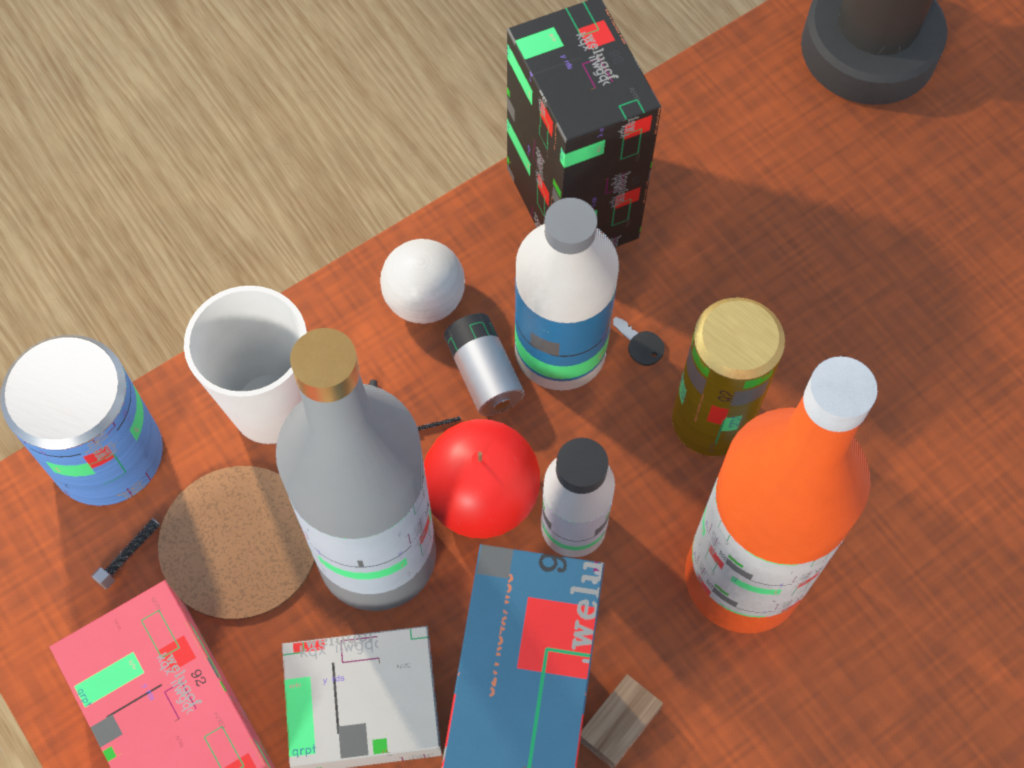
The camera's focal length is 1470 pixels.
Question: Kindly provide the distance between the ball near 422,281 and the bottle near 564,297. Use a full sentence.
Answer: In the real scene, the ball near 422,281 and the bottle near 564,297 are separated by 12.7 centimeters, point to point.

Question: Tell me the distance from the viewpoint to pixel 650,390. Use a full sentence.
Answer: Pixel 650,390 is at a depth of 98.7 centimeters.

Question: Find the depth of the ball near 422,281. Use a full sentence.
Answer: The camera is separated from the ball near 422,281 by 95.9 centimeters.

Question: distance camera pixel 971,181
Use a full sentence.
Answer: The range from the camera to pixel 971,181 is 105.4 centimeters.

Question: Is pixel 64,70 farther from the camera than the bottle near 564,297, or is it the other way around? Use a full sentence.
Answer: Comparing the bottle near 564,297 and pixel 64,70, the more distant object is pixel 64,70.

Question: What depth does the camera see pixel 262,394 at? Use a full sentence.
Answer: The camera is separated from pixel 262,394 by 87.3 centimeters.

